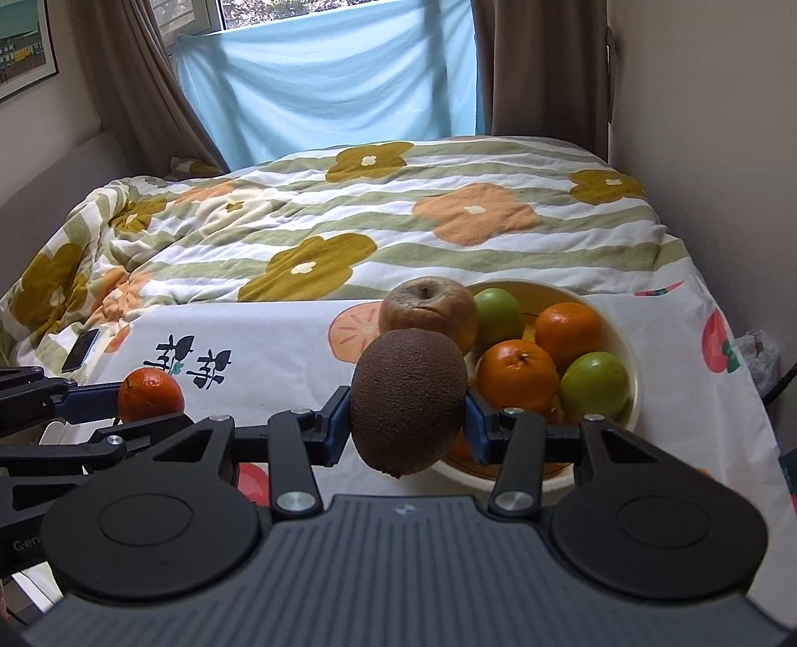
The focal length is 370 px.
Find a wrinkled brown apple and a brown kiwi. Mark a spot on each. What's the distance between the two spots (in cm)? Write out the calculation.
Wrinkled brown apple: at (428, 311), depth: about 23.5 cm
Brown kiwi: at (408, 400), depth: about 12.3 cm
Difference in the image plane: about 3.2 cm
Depth difference = 23.5 - 12.3 = 11.2 cm
Distance = sqrt(difference in the image plane^2 + depth difference^2) = sqrt(3.2^2 + 11.2^2) = 11.6 cm
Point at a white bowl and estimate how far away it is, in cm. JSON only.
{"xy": [613, 340], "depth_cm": 26.8}
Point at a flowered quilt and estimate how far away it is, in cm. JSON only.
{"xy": [398, 224], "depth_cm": 82.2}
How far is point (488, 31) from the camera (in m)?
1.064
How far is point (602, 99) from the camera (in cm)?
106.5
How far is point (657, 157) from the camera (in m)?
0.883
